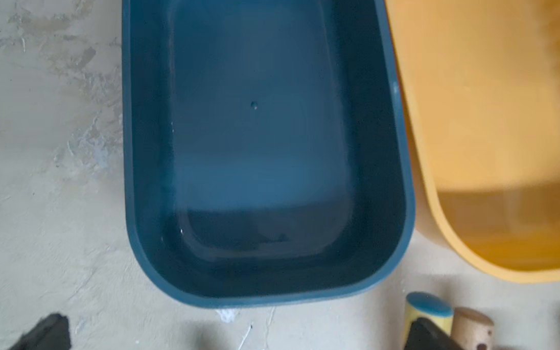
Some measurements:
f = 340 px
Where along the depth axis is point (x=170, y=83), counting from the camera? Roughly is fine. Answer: around 26 cm
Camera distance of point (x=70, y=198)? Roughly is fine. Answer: around 25 cm
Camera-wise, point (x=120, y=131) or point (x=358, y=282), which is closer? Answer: point (x=358, y=282)
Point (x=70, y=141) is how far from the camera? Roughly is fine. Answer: around 25 cm
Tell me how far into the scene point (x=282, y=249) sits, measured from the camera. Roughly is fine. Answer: around 25 cm
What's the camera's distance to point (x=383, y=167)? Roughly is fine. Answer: around 22 cm
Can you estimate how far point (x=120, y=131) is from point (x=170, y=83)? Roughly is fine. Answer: around 5 cm
